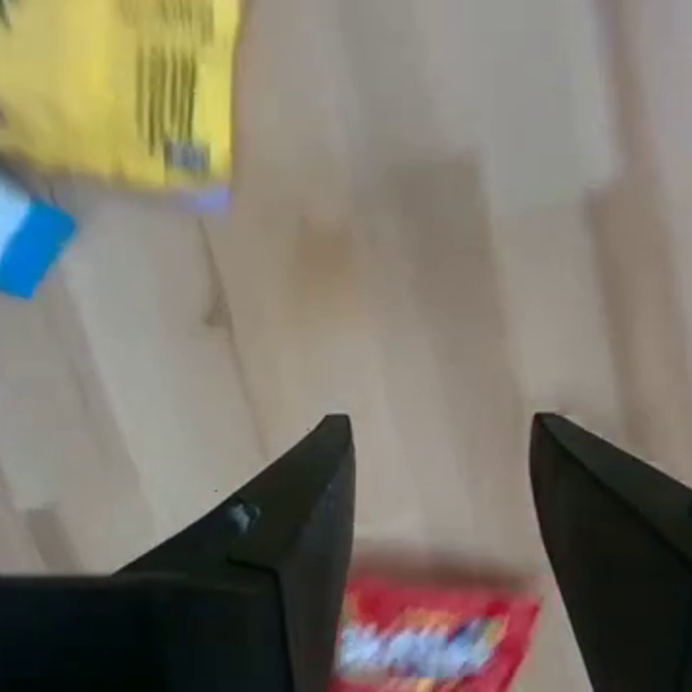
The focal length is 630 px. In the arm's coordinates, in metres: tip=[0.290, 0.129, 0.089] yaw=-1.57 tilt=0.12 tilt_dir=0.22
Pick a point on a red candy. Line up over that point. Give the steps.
Red candy: at (421, 644)
Spot straight below the gripper: (438, 327)
Error right in the picture ≈ -0.004 m
Error up in the picture ≈ -0.112 m
Picture right, in the arm's axes = (cos(yaw), sin(yaw)) = (cos(-1.57), sin(-1.57)) = (0.001, -1.000)
Picture up, in the arm's axes = (-sin(yaw), cos(yaw)) = (1.000, 0.001)
Move = error right * picture right + error up * picture up = -0.004 * (0.001, -1.000) + (-0.112) * (1.000, 0.001) = (-0.112, 0.004) m
New position = tip + move = (0.290, 0.129) + (-0.112, 0.004) = (0.178, 0.133) m
Length of the move = sqrt((-0.112)^2 + 0.004^2) = 0.112 m
Lined up already (within 0.02 m)? 0.112 >= 0.02, so no
